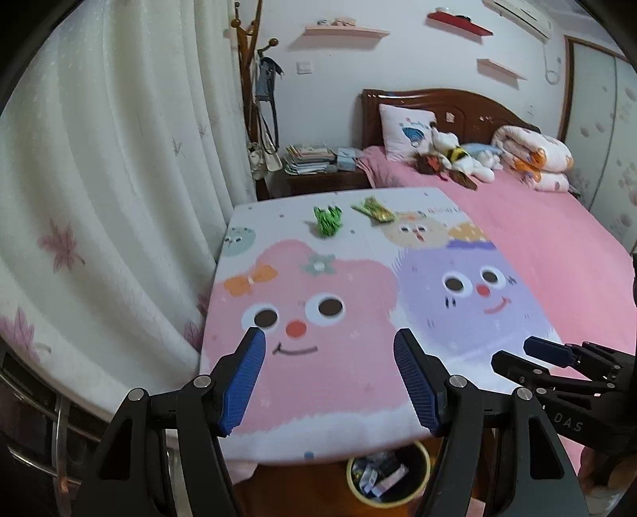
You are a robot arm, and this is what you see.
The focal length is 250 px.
Question: Estimate the camera's range to the crumpled green wrapper at pixel (327, 220).
Answer: 0.57 metres

Question: Which one's further back, the point at (366, 117) or the flat green-yellow packet at pixel (373, 210)?
Answer: the point at (366, 117)

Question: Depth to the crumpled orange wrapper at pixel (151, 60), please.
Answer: not in frame

